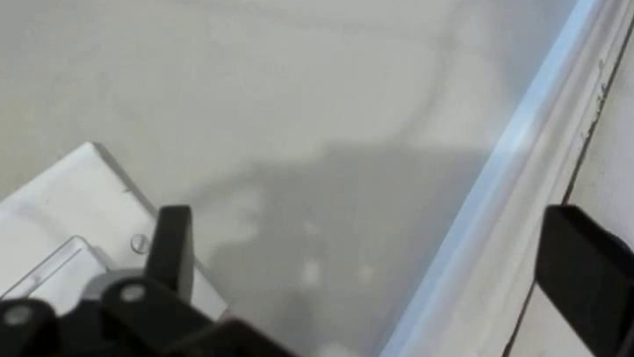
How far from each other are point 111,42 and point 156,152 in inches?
1.88

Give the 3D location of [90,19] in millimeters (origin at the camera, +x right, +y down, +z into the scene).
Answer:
(-89, -62, 245)

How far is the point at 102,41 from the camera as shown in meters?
0.245

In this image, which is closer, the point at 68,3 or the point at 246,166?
the point at 68,3

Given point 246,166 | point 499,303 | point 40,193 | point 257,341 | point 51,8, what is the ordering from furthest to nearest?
1. point 499,303
2. point 246,166
3. point 51,8
4. point 40,193
5. point 257,341

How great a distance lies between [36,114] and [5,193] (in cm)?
3.1

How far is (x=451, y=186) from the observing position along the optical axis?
0.366 meters

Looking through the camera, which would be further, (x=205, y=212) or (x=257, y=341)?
(x=205, y=212)

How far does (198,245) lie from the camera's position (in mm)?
243

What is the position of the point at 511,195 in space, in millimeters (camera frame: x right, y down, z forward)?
(109, 10, 380)

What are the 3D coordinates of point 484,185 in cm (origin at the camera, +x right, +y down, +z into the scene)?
(9.3, 0.4, 37.6)

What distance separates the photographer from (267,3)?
0.317 m

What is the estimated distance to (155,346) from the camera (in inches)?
3.84

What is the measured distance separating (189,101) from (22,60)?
0.225 feet

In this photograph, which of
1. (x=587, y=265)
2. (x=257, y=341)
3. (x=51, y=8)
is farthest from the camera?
(x=51, y=8)

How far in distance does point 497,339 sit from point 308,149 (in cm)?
14.1

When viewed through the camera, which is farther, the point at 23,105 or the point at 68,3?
the point at 68,3

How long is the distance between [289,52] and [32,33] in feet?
0.416

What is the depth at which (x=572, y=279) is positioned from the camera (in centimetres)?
15.3

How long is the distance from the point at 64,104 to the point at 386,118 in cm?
17.8

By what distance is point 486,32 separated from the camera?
0.458 meters

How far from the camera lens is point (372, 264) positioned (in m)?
0.303

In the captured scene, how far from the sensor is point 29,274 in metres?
0.192
